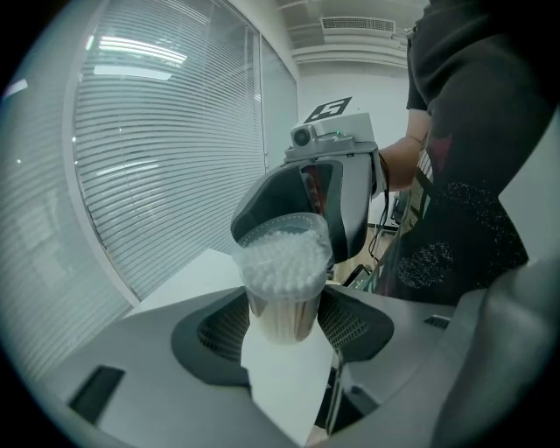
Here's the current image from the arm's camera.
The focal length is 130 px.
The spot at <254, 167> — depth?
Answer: Depth: 0.890 metres.
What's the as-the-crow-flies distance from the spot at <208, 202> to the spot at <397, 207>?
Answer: Straight line: 2.248 metres.
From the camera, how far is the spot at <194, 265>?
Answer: Depth: 0.487 metres.
